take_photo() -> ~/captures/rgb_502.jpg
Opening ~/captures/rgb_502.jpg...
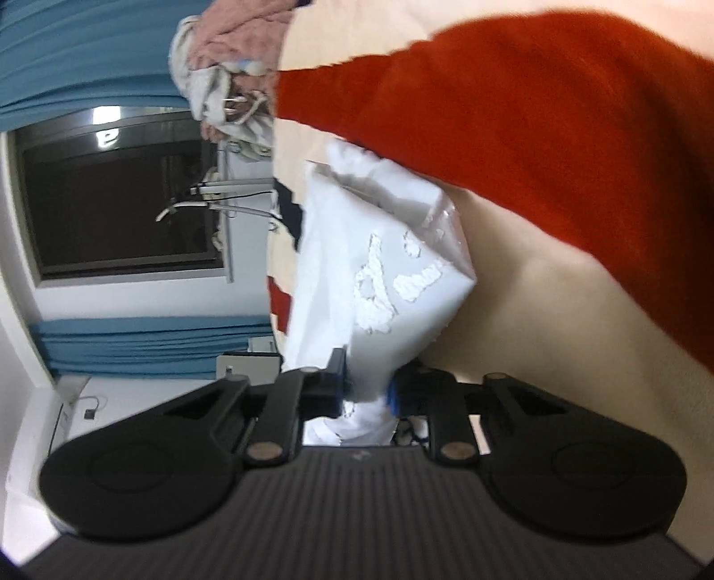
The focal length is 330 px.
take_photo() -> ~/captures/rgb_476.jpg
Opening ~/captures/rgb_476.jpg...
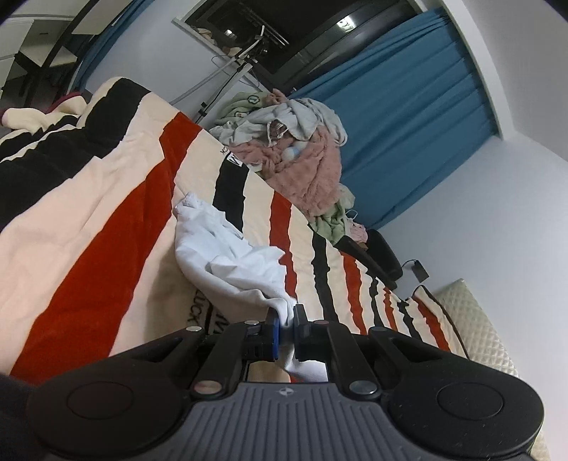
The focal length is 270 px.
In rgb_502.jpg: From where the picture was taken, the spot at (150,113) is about 1.38 metres away.
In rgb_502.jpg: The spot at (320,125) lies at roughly 0.37 metres from the camera.
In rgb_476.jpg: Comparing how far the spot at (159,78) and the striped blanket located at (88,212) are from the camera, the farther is the spot at (159,78).
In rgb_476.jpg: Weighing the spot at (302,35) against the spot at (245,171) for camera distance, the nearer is the spot at (245,171).
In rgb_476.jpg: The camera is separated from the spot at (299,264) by 0.79 metres.
